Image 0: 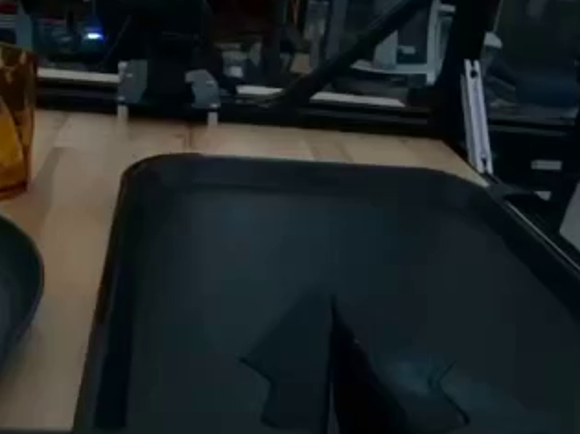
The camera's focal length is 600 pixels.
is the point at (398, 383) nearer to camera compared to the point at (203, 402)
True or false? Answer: True.
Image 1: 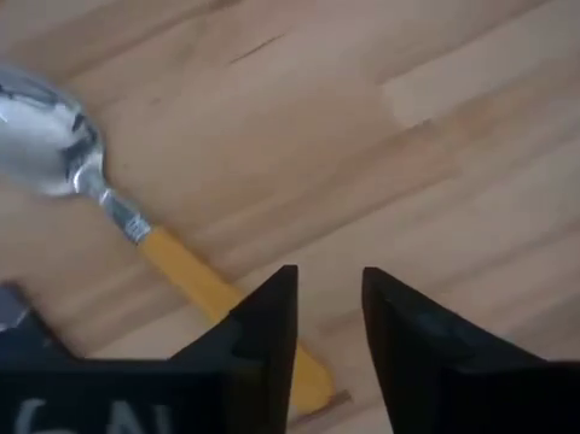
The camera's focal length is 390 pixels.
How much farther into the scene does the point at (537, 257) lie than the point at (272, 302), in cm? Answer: 7.7 cm.
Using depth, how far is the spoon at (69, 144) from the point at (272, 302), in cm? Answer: 12.8 cm.
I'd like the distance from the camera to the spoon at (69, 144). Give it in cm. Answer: 16.2 cm.
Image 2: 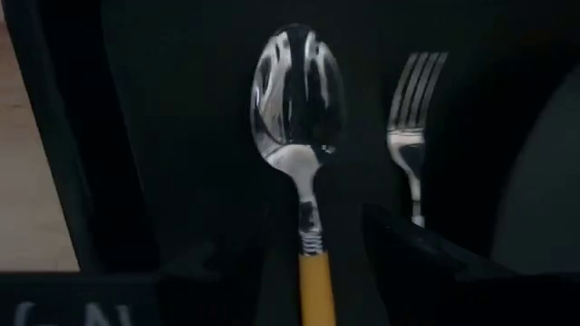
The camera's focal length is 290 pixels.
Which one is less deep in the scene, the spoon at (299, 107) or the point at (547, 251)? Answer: The spoon at (299, 107).
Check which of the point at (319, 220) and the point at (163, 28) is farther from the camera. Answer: The point at (319, 220).
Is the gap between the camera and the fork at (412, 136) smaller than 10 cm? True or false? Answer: False.
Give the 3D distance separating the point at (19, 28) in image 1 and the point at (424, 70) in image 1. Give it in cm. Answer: 18.3 cm.
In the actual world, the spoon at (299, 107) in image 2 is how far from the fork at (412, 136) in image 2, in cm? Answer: 6.4 cm.
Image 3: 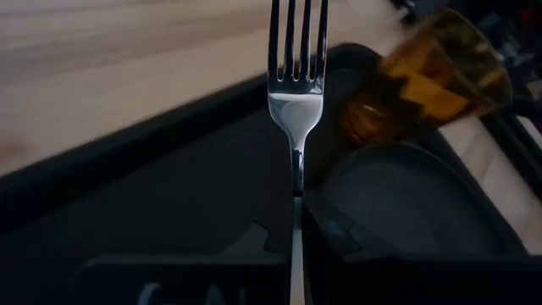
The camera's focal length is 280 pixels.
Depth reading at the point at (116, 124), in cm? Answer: 18.2 cm.
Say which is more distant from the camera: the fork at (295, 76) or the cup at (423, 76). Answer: The cup.
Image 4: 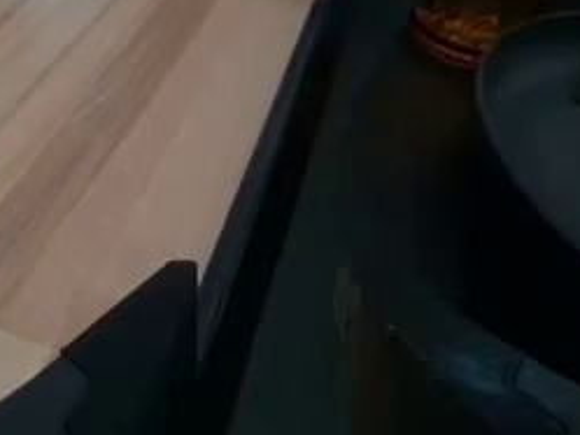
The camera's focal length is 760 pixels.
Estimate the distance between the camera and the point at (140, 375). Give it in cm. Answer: 7.0 cm.
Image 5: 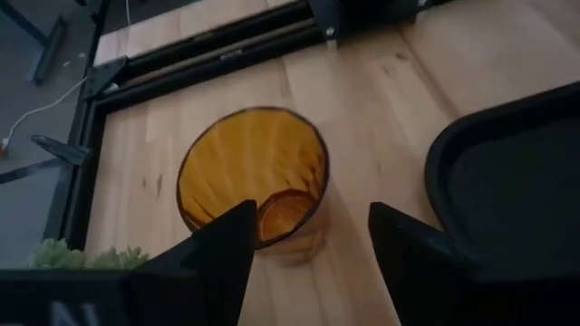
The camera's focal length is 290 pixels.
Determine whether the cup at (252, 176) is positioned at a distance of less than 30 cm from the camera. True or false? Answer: True.
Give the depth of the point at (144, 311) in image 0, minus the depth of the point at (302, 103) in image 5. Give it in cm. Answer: 5.5 cm.
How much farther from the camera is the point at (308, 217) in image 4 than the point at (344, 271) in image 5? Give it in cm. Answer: 7.3 cm.
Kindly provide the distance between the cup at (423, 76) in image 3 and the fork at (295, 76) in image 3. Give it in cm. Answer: 13.4 cm.
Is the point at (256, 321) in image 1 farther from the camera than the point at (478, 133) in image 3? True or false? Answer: False.
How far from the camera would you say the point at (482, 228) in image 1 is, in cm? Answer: 16.0 cm.
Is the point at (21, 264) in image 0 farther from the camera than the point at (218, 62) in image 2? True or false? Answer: True.
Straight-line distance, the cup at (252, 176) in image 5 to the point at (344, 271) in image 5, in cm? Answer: 10.5 cm.
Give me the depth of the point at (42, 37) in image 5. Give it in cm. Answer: 229.0 cm.
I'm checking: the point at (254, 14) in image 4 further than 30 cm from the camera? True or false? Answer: True.
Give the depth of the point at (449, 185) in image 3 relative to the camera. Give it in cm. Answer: 28.6 cm.
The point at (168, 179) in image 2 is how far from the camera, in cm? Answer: 12.9 cm.
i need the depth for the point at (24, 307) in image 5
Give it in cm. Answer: 3.4 cm.
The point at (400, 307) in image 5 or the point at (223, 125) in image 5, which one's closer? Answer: The point at (400, 307) in image 5.
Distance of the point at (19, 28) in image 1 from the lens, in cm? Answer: 18.0 cm.
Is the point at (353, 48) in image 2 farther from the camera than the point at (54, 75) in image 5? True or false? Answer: False.
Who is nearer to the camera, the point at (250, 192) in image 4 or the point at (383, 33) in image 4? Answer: The point at (250, 192) in image 4.
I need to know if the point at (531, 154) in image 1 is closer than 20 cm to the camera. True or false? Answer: True.
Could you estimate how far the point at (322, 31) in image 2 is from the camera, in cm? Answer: 13.9 cm.
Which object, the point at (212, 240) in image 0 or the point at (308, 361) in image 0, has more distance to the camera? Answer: The point at (212, 240) in image 0.
